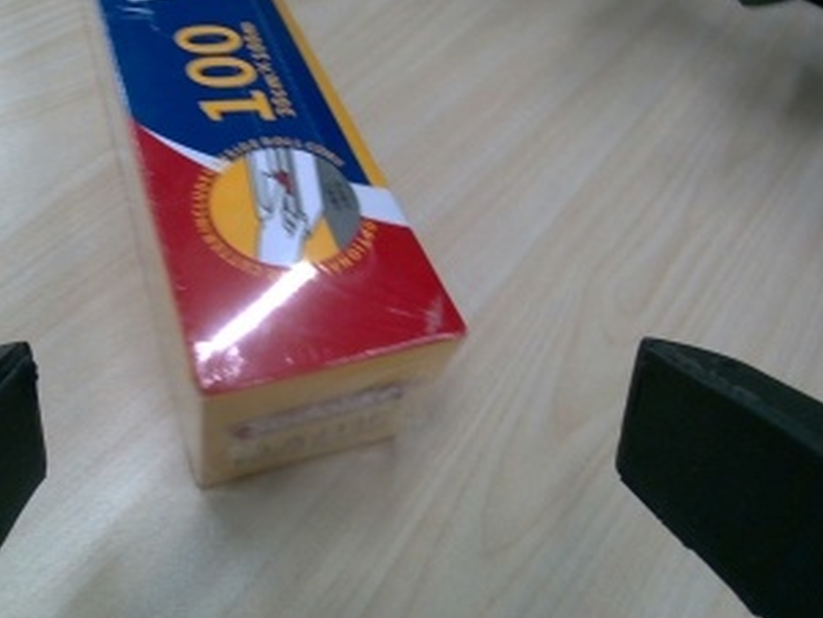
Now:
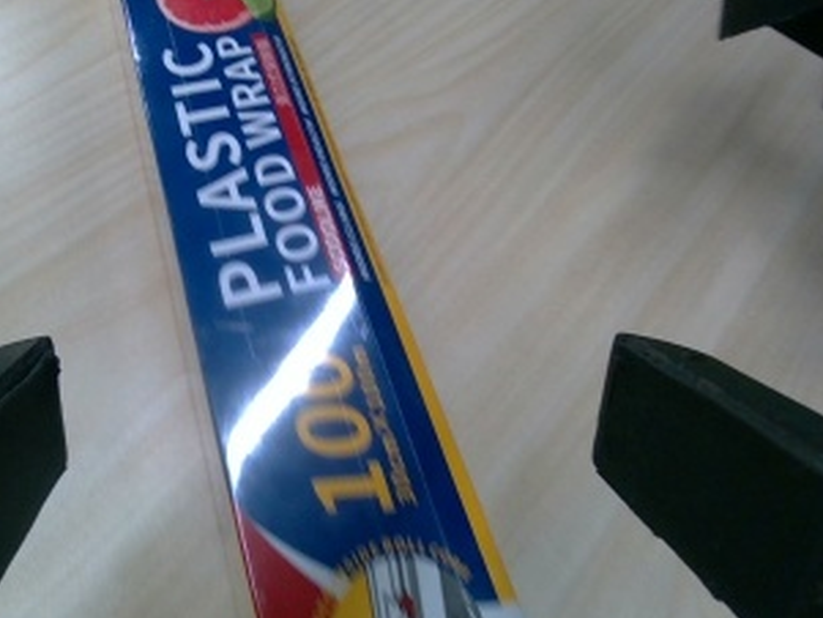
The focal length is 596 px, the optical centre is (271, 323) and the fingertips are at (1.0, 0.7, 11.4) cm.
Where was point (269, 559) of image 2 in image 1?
[157, 145]
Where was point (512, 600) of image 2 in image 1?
[383, 186]
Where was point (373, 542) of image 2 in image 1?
[253, 140]
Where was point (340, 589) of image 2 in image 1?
[221, 166]
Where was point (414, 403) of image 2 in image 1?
[298, 63]
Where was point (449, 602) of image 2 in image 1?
[322, 176]
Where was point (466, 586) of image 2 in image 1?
[338, 168]
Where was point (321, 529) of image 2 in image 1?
[204, 129]
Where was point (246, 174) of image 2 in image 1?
out of view
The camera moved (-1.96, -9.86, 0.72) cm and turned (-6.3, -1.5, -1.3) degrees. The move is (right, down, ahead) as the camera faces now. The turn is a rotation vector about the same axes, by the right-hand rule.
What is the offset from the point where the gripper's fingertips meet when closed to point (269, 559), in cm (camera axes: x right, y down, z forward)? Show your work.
Same point in image 1: (157, 145)
Lens distortion: small
Without the rotation = (157, 145) rotated by (6.3, 1.5, 1.3) degrees = (174, 69)
Disparity in y = 69 - 559 = -490 px
Pixels from centre = 69 - 323 = -254 px
Depth = (focal length · move down - pixels from centre · move ahead) / disparity = (596 · (-9.86) - (-254) · 0.72) / (-490) = (-5876.56 - (-182.88)) / (-490) = -5693.68 / (-490) = 11.6 cm
Right of the camera = (x - centre x) · depth / focal length = (269 - 271) · 11.6 / 596 = 0.0 cm
Down from the camera = (y - centre y) · depth / focal length = (559 - 323) · 11.6 / 596 = 4.6 cm
Offset = (right, down, depth) - fingertips = (0.0, 4.6, 11.6) - (1.0, 0.7, 11.4) = (-1.0, 3.9, 0.2) cm
Would the fingertips close on that exact spot? no
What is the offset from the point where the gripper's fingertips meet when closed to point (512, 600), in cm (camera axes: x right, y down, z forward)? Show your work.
Same point in image 1: (383, 186)
Lens distortion: small
Without the rotation = (383, 186) rotated by (6.3, 1.5, 1.3) degrees = (407, 117)
Disparity in y = 117 - 600 = -483 px
Pixels from centre = 117 - 323 = -206 px
Depth = (focal length · move down - pixels from centre · move ahead) / disparity = (596 · (-9.86) - (-206) · 0.72) / (-483) = (-5876.56 - (-148.32)) / (-483) = -5728.24 / (-483) = 11.9 cm
Right of the camera = (x - centre x) · depth / focal length = (512 - 271) · 11.9 / 596 = 4.8 cm
Down from the camera = (y - centre y) · depth / focal length = (600 - 323) · 11.9 / 596 = 5.5 cm
Offset = (right, down, depth) - fingertips = (4.8, 5.5, 11.9) - (1.0, 0.7, 11.4) = (3.8, 4.8, 0.5) cm
Would the fingertips close on that exact spot? no
